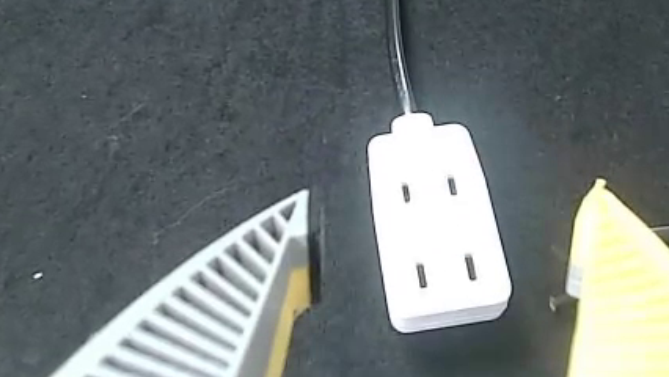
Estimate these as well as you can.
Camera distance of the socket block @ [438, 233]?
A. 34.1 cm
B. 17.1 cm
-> B. 17.1 cm
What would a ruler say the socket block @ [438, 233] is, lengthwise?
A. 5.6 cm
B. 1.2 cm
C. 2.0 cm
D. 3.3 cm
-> A. 5.6 cm
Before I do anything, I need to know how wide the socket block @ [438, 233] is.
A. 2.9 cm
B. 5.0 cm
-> A. 2.9 cm
